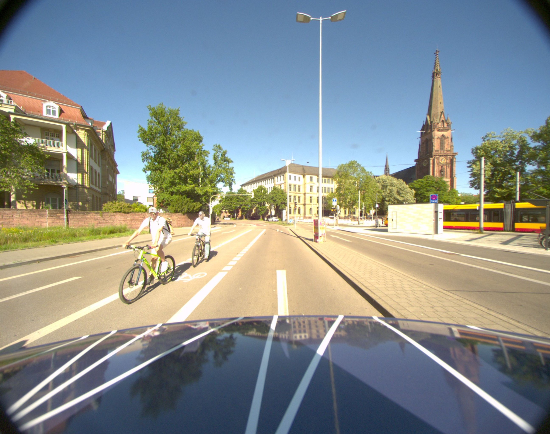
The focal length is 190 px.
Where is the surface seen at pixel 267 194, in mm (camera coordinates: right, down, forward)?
(-3412, -9779, 77875)

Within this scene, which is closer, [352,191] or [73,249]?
[73,249]

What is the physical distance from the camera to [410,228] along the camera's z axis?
18.2m

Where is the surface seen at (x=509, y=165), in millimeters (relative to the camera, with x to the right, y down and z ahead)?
(47422, -10980, 39304)

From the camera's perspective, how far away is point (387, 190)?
2554 inches

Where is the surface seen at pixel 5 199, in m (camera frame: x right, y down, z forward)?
(-35.84, -2.61, 25.61)

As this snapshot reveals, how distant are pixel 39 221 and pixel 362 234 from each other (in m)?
31.2

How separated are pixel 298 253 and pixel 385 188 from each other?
70232 mm

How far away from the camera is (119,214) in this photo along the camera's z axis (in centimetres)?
2302

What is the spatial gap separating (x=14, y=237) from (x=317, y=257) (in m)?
17.1

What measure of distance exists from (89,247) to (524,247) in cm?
2478

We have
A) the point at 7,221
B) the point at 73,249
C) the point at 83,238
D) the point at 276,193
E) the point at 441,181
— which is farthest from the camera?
the point at 441,181

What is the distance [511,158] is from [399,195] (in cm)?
2350

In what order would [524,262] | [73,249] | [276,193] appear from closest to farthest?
[524,262], [73,249], [276,193]

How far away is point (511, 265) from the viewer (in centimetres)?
692

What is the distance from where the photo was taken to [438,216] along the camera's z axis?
1753 centimetres

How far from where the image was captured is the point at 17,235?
11.1 meters

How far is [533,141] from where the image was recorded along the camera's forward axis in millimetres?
38637

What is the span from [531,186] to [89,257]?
6088cm

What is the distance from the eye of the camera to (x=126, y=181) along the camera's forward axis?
241 feet

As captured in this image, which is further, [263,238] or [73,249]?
[263,238]

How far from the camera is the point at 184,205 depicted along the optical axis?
101 feet

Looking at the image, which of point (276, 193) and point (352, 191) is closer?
point (352, 191)
